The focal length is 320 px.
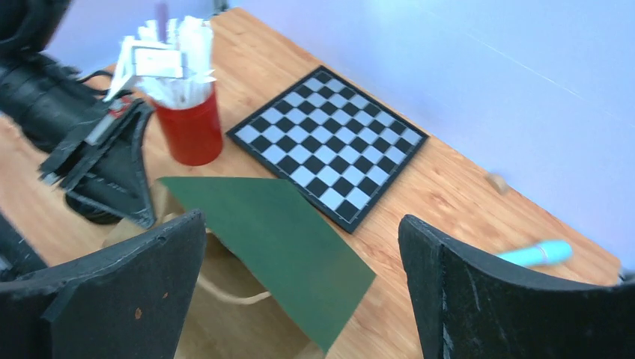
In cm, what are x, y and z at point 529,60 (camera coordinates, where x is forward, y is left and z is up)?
(53.9, -36.4, 19.9)

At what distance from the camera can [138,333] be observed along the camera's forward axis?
0.09 meters

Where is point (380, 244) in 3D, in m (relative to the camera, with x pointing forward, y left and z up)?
(0.586, -0.120, -0.123)

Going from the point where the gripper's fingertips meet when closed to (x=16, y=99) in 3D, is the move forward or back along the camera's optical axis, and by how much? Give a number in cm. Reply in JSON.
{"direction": "forward", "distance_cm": 10.1}

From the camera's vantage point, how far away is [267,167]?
0.62 m

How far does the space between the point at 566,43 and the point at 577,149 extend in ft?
0.65

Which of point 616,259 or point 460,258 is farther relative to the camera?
point 616,259

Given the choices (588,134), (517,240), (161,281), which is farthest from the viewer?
(517,240)

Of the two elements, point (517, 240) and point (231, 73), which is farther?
point (231, 73)

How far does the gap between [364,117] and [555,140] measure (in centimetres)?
36.7

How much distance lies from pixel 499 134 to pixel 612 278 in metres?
0.36

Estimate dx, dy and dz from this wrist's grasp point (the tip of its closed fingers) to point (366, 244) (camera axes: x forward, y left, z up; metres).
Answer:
(0.434, -0.101, -0.103)

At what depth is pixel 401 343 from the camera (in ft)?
1.65

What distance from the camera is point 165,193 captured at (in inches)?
12.38

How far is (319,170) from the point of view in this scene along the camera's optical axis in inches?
24.70

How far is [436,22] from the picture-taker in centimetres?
59.5

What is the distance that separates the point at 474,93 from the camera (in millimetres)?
633

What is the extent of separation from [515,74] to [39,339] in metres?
0.68

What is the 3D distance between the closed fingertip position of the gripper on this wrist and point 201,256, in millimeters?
48

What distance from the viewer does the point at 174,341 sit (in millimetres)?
117

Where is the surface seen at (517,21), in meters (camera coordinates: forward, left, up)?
(0.514, -0.328, 0.253)

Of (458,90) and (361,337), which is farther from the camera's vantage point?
(458,90)

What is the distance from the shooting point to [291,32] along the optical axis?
0.84m

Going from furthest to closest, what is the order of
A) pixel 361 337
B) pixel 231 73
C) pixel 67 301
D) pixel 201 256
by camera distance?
1. pixel 231 73
2. pixel 361 337
3. pixel 201 256
4. pixel 67 301

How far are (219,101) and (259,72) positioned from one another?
0.13 m

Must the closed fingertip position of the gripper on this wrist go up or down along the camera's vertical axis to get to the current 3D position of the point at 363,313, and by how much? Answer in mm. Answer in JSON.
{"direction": "down", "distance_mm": 202}

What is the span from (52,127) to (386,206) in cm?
52.4
